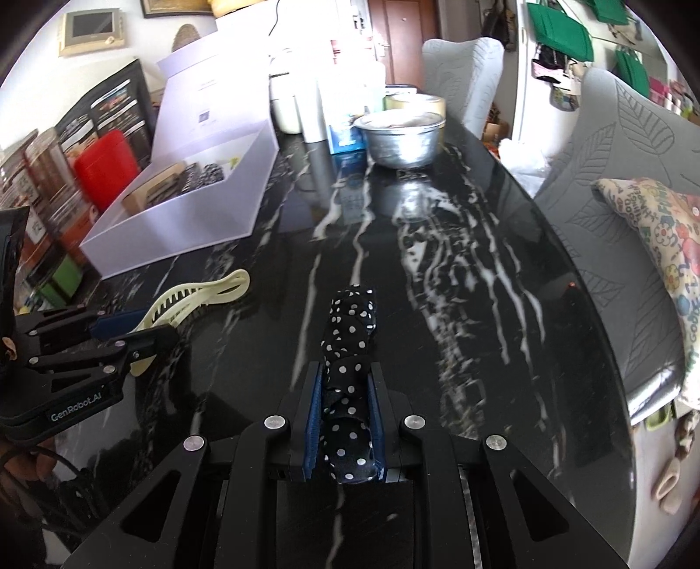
Question: Depth check: which is nearer the camera, the spot at [362, 351] or the spot at [523, 461]? Tell me briefly.
Answer: The spot at [523, 461], it seems.

Question: Is the spot at [292, 293] more distant from the camera than 9 centimeters?
Answer: yes

Question: From this vantage point, how far off is the spot at [239, 106]? Tell me briefly.
Answer: Approximately 31.6 centimeters.

Question: the depth at the spot at [471, 393]? Tell me briefly.
Answer: About 12.1 centimeters.

